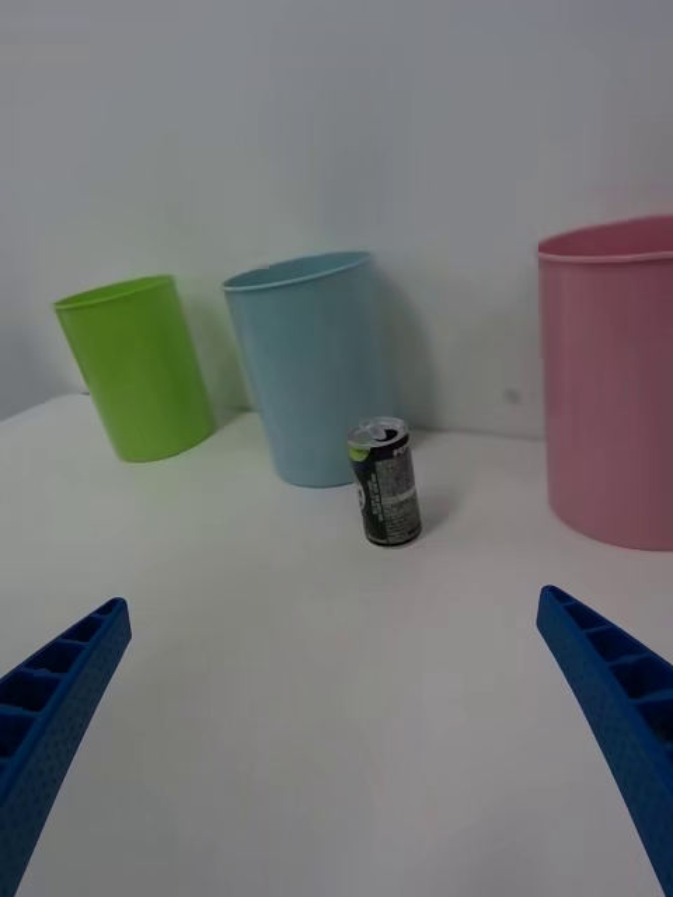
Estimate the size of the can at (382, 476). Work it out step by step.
Actual size ≈ 11.0 cm
Opposite edges: (375, 418), (392, 545)
Size in the image = √((392 - 375)² + (545 - 418)²) = 128 px
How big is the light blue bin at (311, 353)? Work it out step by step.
Actual size ≈ 26.0 cm
Opposite edges: (294, 259), (351, 474)
Size in the image = √((351 - 294)² + (474 - 259)²) = 222 px
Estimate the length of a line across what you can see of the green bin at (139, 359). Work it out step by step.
Actual size ≈ 14.3 cm
Opposite edges: (87, 385), (193, 354)
Size in the image = √((193 - 87)² + (385 - 354)²) = 110 px
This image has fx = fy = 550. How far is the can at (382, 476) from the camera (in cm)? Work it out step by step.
Depth = focal length · actual size / size in the image = 550 · 11.0 / 128 = 47.3 cm
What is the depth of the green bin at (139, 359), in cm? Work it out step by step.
Depth = focal length · actual size / size in the image = 550 · 14.3 / 110 = 71.5 cm
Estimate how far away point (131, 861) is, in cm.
28.5
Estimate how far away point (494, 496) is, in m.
0.53
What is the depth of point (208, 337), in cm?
82.2
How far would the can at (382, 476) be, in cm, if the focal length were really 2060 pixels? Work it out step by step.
Depth = focal length · actual size / size in the image = 2060 · 11.0 / 128 = 177.0 cm
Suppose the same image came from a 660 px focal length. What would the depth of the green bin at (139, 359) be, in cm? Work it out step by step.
Depth = focal length · actual size / size in the image = 660 · 14.3 / 110 = 85.8 cm
